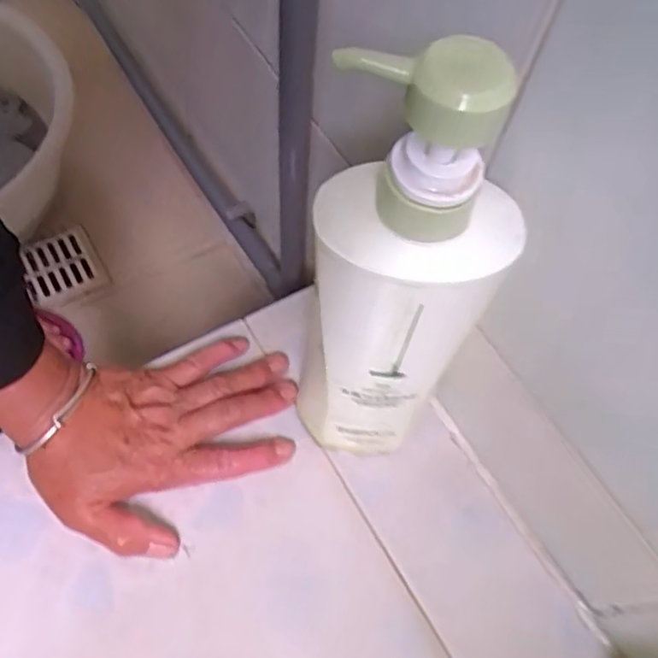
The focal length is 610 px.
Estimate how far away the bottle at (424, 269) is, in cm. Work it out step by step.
Endpoints: (432, 42), (400, 444)
True span ≈ 19.4 cm
Span in the image = √((432 − 400)² + (444 − 42)²) = 403 px
Distance from the camera = focal length × true span / span in the image = 610 × 19.4 / 403 = 29.4 cm
